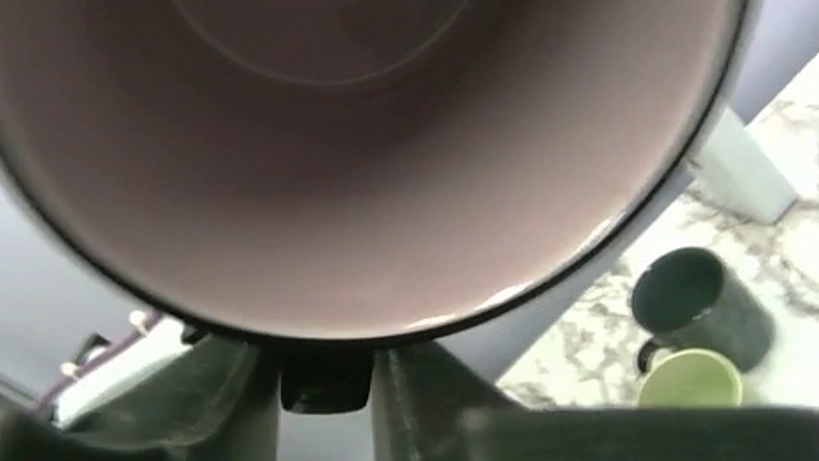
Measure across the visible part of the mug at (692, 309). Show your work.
Real span ≈ 11.0 cm
Opposite edges: (633, 310), (765, 308)
Apparent span = √((765 − 633)² + (310 − 308)²) = 132 px
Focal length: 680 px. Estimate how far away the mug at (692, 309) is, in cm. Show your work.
Depth = focal length × real span / apparent span = 680 × 11.0 / 132 = 56.7 cm
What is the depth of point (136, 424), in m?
0.071
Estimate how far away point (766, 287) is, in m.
0.625
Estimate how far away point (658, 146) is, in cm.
9.2
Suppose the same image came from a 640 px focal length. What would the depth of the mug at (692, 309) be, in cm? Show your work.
Depth = focal length × real span / apparent span = 640 × 11.0 / 132 = 53.3 cm
